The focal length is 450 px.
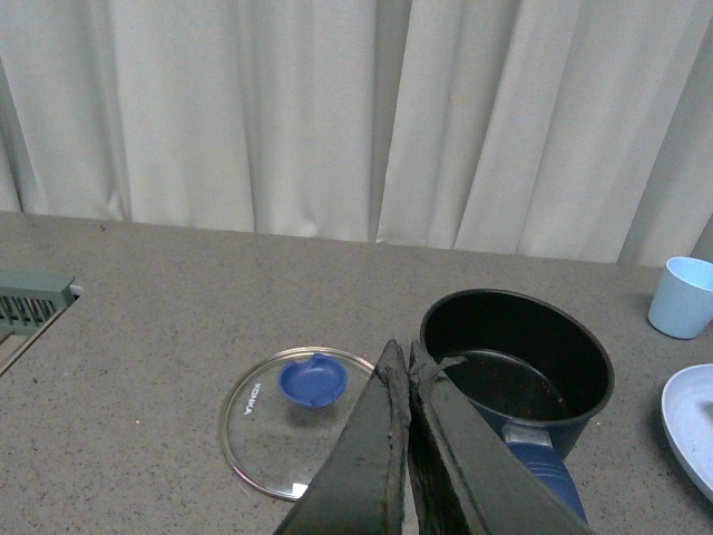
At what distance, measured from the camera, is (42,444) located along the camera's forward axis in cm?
38.0

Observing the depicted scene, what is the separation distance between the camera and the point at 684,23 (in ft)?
1.707

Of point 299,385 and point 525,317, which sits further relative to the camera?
point 525,317

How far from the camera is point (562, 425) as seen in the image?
33.0 cm

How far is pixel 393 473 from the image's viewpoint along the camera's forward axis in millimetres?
63

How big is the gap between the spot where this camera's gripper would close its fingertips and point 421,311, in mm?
477

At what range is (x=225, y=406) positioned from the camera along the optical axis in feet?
1.378

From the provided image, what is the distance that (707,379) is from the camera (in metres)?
0.469

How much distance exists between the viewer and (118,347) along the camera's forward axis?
48.6 cm

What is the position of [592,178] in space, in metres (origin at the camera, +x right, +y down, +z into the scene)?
(0.339, -0.137, 0.633)

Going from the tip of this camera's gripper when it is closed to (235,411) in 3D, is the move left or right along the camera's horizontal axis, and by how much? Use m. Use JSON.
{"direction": "left", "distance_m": 0.124}

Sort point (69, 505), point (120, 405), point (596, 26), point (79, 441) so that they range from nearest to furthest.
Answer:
point (69, 505)
point (79, 441)
point (120, 405)
point (596, 26)

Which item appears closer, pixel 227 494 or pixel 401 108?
pixel 227 494

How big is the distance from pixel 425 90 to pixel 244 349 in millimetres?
388

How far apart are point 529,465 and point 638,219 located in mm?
560

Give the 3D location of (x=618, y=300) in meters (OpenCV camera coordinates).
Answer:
(0.372, 0.036, 0.624)

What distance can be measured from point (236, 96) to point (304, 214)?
0.636 feet

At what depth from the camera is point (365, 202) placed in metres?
0.668

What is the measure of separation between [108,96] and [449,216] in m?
0.527

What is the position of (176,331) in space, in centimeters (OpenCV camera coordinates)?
(-20.7, 6.6, 51.1)

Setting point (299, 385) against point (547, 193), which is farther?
point (547, 193)

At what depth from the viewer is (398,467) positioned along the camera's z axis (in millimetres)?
65

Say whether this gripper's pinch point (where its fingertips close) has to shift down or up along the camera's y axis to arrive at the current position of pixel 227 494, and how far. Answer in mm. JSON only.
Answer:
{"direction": "down", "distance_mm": 157}

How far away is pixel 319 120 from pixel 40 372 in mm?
441

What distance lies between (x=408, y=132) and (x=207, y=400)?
412 millimetres

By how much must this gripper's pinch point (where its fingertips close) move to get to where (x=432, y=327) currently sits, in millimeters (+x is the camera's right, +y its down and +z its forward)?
(66, 34, 340)

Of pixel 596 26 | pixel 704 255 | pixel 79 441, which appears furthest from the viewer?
pixel 704 255
